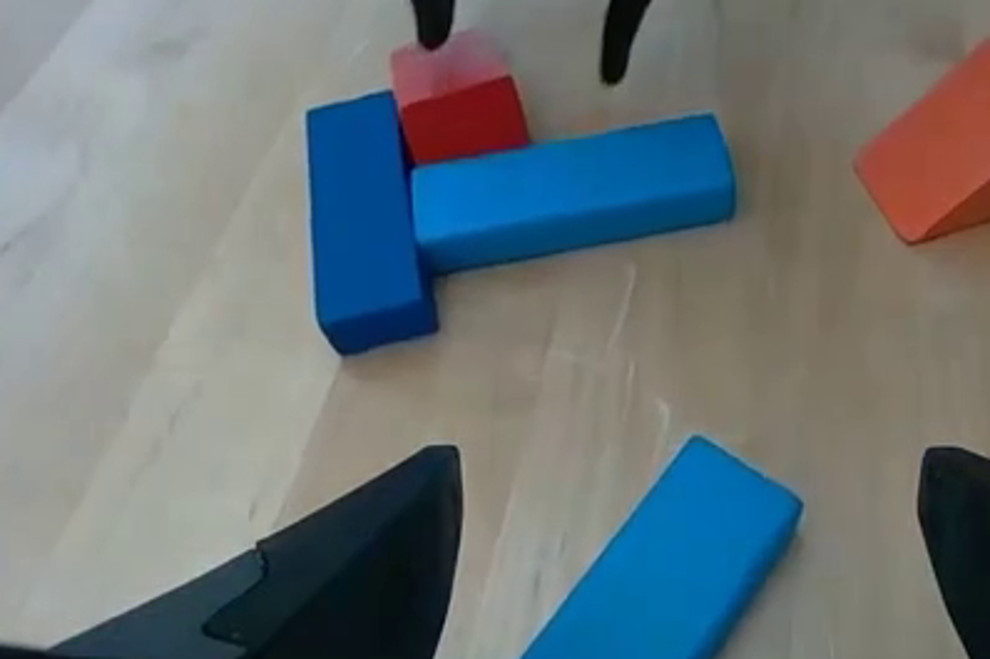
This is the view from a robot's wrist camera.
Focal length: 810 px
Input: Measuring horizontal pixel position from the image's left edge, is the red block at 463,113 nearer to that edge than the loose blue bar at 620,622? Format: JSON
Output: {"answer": "yes"}
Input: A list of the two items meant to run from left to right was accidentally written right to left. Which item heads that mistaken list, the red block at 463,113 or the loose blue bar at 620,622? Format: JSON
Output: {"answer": "the loose blue bar"}
